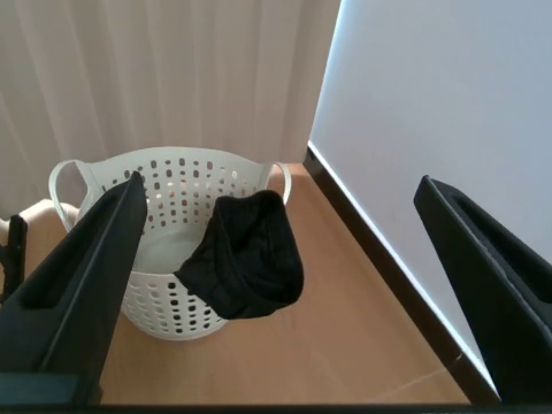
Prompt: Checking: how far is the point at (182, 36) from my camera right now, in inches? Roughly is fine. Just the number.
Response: 37

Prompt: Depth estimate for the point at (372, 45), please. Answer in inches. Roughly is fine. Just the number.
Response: 39

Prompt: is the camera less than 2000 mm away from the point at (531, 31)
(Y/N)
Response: Y

